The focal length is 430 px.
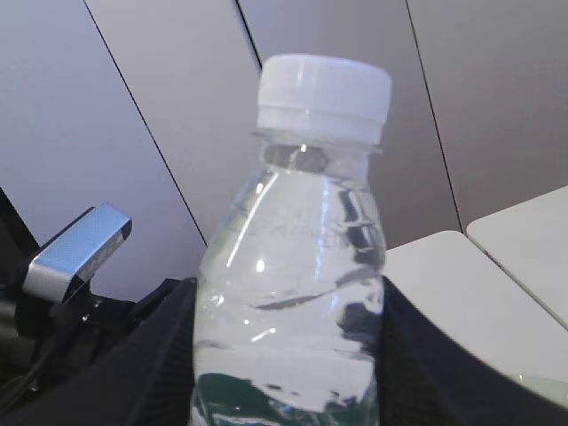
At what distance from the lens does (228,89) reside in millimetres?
1222

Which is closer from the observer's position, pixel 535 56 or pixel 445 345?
pixel 445 345

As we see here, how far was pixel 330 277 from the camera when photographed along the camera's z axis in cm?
9.7

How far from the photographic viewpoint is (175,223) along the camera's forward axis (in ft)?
4.593

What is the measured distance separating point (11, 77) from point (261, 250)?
133.8cm

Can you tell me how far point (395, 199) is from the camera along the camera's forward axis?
1.373 meters

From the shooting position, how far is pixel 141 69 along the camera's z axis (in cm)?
122.2

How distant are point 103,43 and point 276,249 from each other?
127.0cm

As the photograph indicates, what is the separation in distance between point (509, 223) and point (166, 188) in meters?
0.978

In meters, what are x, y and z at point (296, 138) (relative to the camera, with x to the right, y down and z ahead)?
(0.002, -0.013, 0.101)

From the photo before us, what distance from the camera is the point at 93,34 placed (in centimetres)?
117.5

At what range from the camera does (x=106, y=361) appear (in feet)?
0.260

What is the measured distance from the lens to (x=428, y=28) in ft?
3.941

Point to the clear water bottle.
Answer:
[298,294]

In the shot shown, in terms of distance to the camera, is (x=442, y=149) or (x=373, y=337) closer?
(x=373, y=337)

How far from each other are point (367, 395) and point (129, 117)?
1.298m

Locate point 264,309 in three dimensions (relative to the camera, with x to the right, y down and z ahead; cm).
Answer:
(-0.5, 2.5, 9.4)

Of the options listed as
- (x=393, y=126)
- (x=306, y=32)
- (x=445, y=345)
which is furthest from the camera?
(x=393, y=126)
